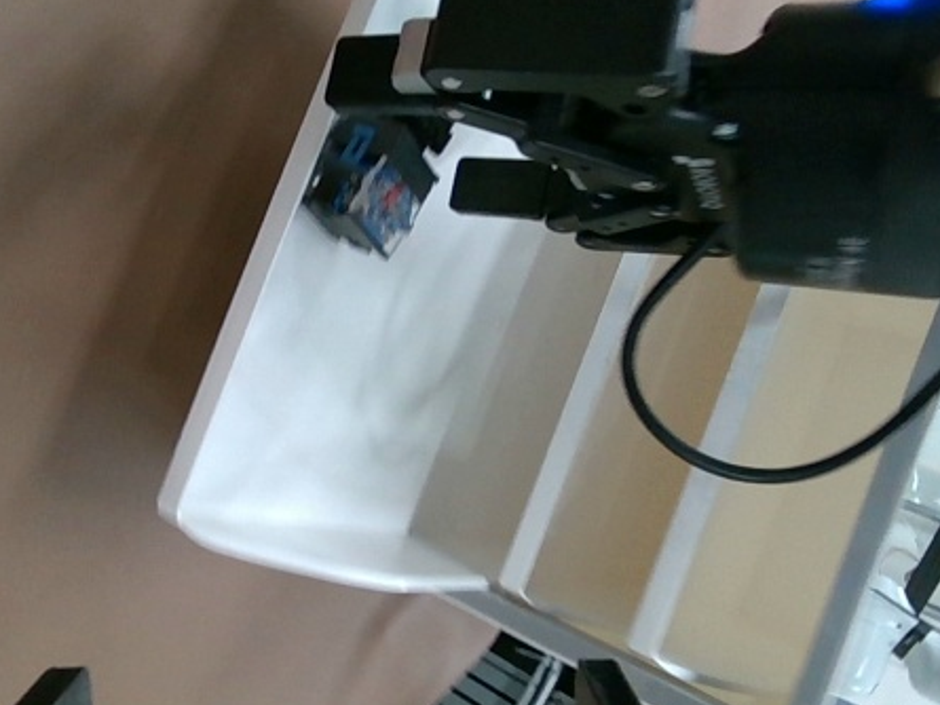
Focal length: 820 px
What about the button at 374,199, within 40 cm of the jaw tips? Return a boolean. True
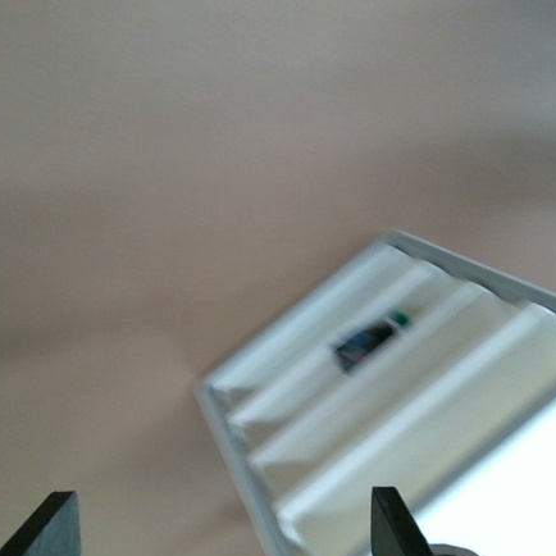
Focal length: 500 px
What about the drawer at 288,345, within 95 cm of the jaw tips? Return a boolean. True
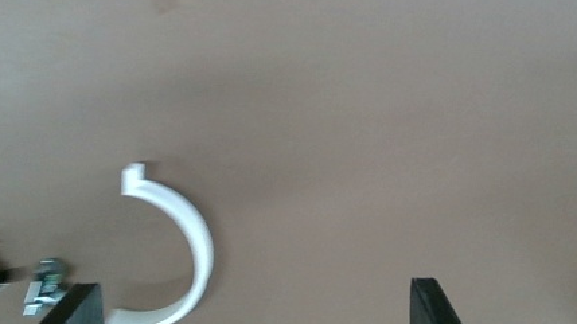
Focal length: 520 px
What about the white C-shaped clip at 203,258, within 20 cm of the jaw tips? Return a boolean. False
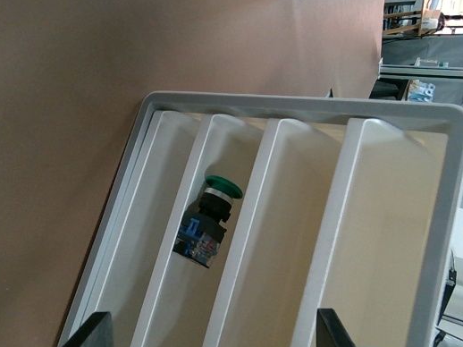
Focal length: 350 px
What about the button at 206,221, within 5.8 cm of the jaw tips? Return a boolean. False
